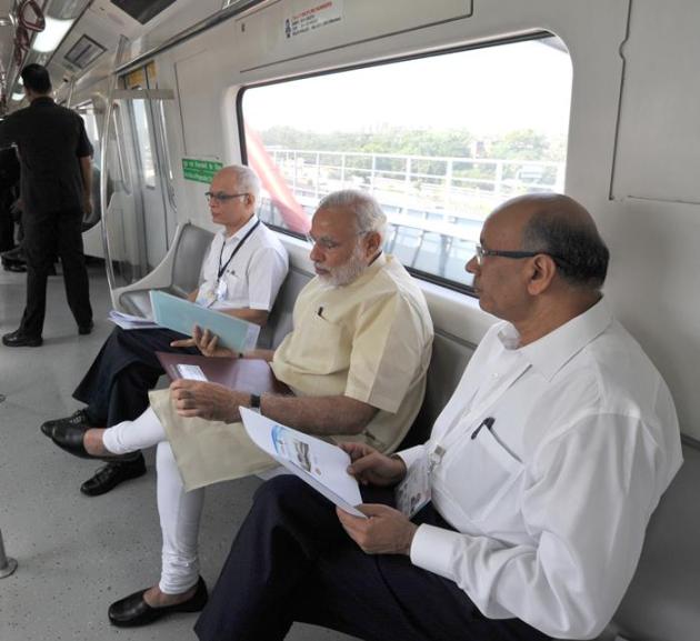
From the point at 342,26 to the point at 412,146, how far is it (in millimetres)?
578

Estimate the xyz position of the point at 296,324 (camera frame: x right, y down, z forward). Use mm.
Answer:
(-206, 17, 2240)

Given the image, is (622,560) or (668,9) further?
(668,9)

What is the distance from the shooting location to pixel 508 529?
1.27 m

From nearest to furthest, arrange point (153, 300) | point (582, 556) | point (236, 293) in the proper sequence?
point (582, 556) < point (153, 300) < point (236, 293)

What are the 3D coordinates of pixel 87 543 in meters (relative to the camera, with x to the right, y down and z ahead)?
(-1.02, 0.86, 2.27)

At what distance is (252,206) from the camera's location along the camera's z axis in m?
3.05

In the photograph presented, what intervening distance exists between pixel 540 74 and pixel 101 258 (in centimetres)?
641

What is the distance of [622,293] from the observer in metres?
1.50

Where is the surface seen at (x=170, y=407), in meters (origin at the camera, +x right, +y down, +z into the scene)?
(-0.57, 0.28, 1.88)

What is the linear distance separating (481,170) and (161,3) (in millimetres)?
2461

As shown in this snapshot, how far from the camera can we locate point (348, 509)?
128 cm

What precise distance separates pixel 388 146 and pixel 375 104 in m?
0.20

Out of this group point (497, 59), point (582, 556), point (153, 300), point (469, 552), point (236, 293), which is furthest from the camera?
point (236, 293)

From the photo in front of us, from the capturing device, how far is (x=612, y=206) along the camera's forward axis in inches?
58.6

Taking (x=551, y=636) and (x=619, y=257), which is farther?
(x=619, y=257)

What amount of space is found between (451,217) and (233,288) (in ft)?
3.88

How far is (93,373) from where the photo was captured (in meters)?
2.83

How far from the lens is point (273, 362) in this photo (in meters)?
2.23

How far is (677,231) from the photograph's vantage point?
1.34m

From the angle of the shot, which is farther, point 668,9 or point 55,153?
point 55,153

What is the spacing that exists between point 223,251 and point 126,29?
2.34 metres

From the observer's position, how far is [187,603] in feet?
6.29
